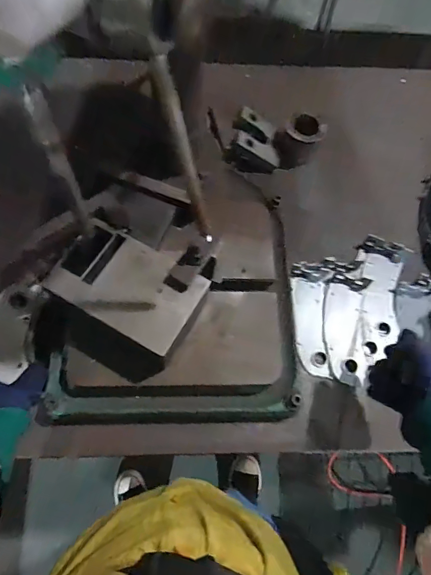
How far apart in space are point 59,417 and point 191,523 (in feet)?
0.961

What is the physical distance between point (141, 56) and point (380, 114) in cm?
77.8

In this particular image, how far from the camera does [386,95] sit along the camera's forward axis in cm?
88.1

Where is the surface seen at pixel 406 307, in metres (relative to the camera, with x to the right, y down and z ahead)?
(0.317, 0.035, 0.661)

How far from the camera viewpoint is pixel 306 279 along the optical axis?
687 millimetres

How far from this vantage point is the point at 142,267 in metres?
0.513

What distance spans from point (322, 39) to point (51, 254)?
107.0cm

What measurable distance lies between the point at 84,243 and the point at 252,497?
0.976 m

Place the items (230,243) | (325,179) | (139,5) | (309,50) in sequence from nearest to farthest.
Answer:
(139,5) → (230,243) → (325,179) → (309,50)

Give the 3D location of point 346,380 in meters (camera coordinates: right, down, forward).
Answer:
(0.205, 0.145, 0.616)

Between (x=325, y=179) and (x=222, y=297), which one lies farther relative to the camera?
(x=325, y=179)

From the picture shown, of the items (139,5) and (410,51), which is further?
(410,51)

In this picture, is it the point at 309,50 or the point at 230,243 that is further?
the point at 309,50

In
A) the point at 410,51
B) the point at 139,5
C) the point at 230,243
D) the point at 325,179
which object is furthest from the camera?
the point at 410,51

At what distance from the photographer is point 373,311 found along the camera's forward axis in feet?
2.199

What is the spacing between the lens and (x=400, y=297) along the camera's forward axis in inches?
26.47

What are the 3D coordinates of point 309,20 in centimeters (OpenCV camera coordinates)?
(26.7, -76.2, 116.9)

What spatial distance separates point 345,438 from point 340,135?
62.9 cm

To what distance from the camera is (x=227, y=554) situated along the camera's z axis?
1.051 feet

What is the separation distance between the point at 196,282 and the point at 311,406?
0.912ft

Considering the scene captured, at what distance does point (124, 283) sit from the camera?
0.509 meters

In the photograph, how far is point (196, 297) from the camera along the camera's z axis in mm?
501

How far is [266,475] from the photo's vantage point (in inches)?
48.55
